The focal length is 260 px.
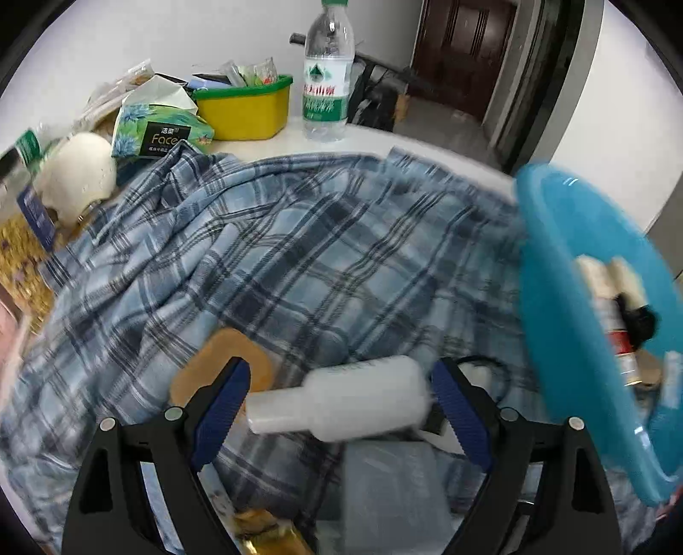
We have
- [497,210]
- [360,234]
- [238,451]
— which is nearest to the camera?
[238,451]

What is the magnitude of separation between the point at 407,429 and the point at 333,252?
0.14 metres

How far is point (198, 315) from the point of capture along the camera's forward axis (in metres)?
0.15

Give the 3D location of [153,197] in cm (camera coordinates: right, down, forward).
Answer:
(-18.9, -9.1, 20.1)

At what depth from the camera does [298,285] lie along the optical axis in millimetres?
184

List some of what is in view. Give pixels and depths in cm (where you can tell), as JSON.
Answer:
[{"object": "white bottle", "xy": [341, 399], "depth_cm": 11.4}, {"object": "black cable", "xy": [506, 377]}, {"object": "plaid cloth", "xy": [298, 255], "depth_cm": 19.2}]

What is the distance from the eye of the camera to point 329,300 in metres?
0.18

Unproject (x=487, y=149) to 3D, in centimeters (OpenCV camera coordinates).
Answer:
(161.8, -154.1, 228.1)

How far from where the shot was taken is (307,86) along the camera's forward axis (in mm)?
257

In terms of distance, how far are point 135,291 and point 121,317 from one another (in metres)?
0.02

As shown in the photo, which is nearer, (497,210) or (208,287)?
(208,287)

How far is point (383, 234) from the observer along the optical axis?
0.21m

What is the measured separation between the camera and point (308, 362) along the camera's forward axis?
149 mm

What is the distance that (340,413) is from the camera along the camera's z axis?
0.11 metres

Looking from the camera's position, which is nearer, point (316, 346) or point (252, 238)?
point (316, 346)

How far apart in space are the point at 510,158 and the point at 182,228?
8.626 feet

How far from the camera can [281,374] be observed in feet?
0.48

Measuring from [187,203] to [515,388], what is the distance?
28.2 centimetres
